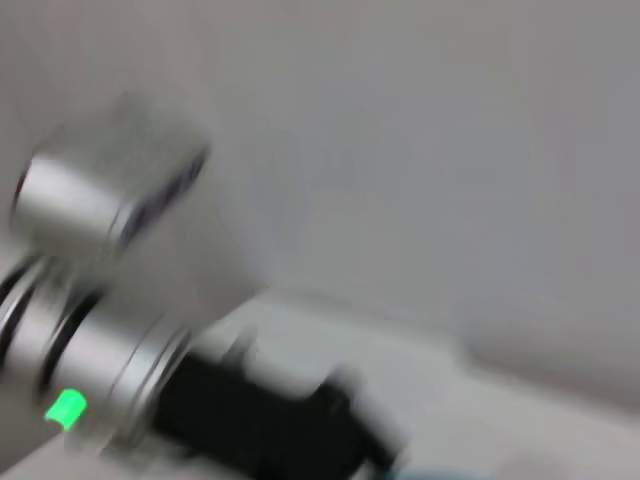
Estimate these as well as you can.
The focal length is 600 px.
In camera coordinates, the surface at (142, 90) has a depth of 32.3 inches.
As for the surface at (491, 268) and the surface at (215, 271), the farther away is the surface at (215, 271).
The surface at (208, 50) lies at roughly 26.4 inches from the camera.
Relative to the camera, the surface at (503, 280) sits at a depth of 21.2 inches.
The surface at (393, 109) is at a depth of 20.8 inches.
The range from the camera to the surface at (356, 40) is 20.2 inches.
